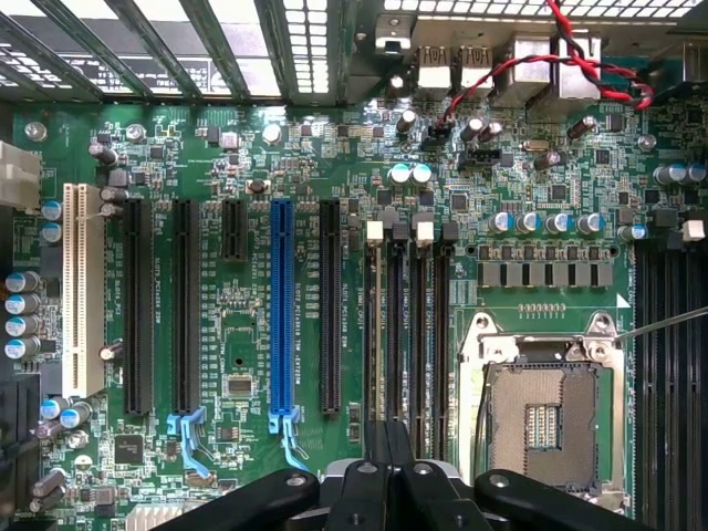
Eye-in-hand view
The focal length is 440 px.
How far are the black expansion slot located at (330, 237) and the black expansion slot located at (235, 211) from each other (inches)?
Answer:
1.6 inches
